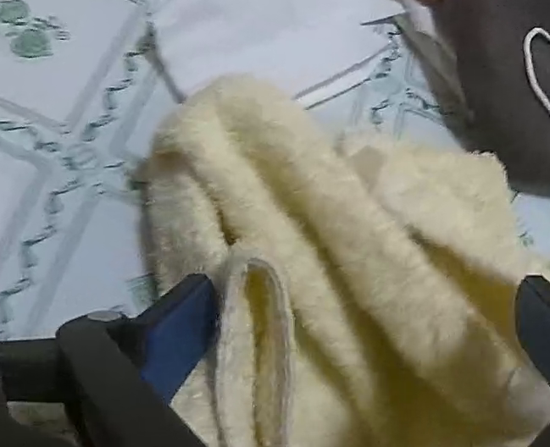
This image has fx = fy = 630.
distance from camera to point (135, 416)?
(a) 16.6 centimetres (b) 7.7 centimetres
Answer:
b
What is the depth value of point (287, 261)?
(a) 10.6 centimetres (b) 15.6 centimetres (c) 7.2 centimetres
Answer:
b
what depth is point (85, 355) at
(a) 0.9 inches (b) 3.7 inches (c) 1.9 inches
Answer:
b
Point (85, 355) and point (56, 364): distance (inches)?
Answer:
0.3 inches
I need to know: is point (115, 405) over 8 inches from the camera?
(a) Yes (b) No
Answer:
b
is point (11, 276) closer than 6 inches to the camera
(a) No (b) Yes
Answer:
a
